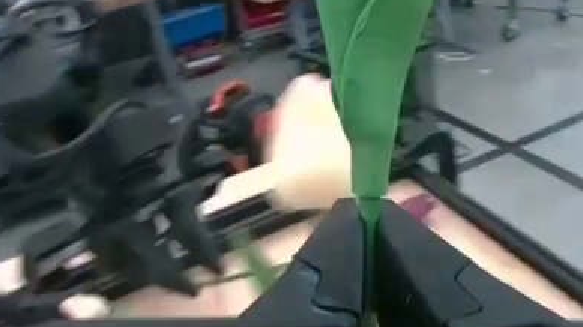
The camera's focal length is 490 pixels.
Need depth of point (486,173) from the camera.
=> roughly 84.2 inches
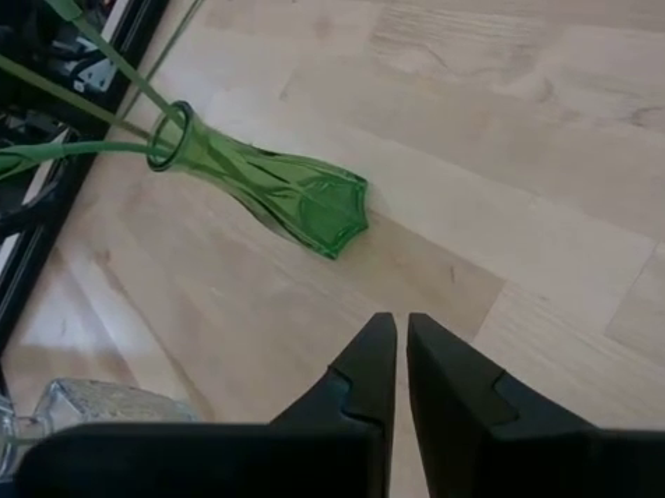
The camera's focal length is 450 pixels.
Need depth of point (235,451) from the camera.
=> roughly 1.4 inches
